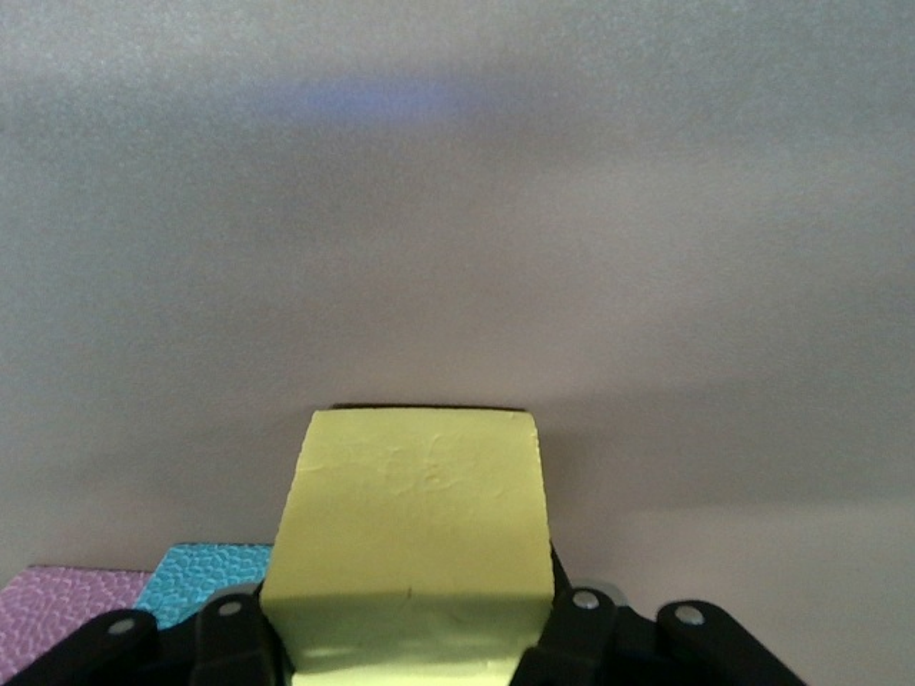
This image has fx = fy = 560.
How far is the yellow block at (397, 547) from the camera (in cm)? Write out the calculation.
Physical size ~ 5.8 cm
Edge pixels: (275, 547), (548, 547)
Apparent size = 548 - 275 = 273 px
Depth = focal length * physical size / apparent size = 560 * 5.8 / 273 = 11.9 cm
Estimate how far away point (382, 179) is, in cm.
13.0
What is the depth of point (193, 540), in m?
0.195
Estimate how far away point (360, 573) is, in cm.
11.2
